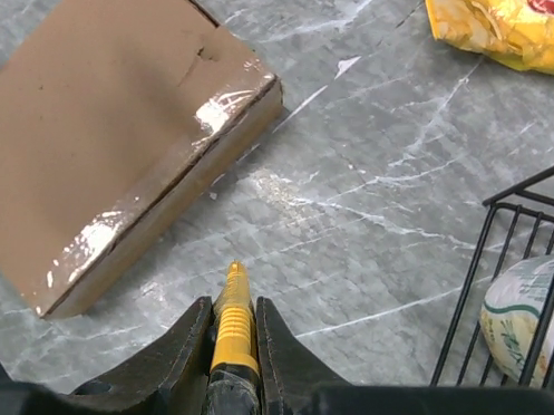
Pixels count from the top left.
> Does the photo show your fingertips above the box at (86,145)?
No.
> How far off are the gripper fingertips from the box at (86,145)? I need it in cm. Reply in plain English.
The Euclidean distance from the gripper fingertips to the box is 25.1 centimetres.
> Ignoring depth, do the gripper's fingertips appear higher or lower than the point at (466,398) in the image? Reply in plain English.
The gripper's fingertips are higher in the image.
